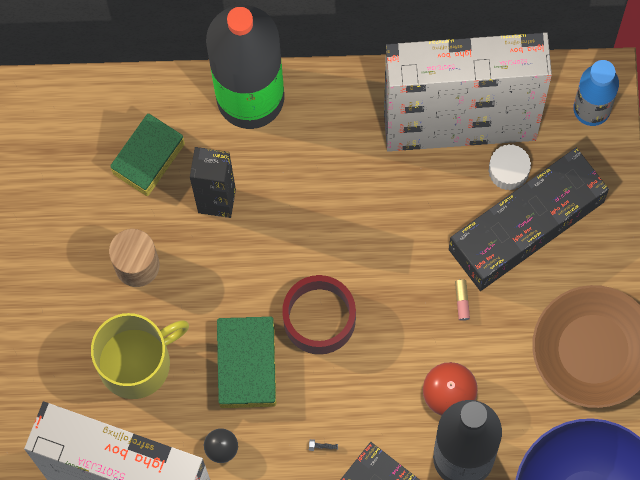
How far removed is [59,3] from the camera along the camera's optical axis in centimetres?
354.7

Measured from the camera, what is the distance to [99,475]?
3008 mm

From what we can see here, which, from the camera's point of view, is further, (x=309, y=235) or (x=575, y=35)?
(x=575, y=35)

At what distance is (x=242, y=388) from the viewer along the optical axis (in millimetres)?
3294

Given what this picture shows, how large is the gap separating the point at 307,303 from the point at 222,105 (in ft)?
0.893

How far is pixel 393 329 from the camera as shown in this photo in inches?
131.58

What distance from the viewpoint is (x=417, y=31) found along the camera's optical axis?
3702mm

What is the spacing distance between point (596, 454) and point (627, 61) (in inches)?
20.30

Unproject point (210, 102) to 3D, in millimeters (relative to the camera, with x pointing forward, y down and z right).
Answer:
(3417, -177, -141)

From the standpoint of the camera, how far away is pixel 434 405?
3271mm

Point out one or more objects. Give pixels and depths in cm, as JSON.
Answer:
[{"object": "bottle", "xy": [246, 66], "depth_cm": 317.2}, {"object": "battery", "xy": [462, 300], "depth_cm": 333.5}]

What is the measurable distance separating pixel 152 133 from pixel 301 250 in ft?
0.788

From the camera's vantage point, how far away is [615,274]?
335.5 centimetres

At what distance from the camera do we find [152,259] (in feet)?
10.788

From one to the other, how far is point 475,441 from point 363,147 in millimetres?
494

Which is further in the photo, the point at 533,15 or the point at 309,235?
the point at 533,15

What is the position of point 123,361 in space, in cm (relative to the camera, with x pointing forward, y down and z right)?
(333.3, 15.2, -24.6)
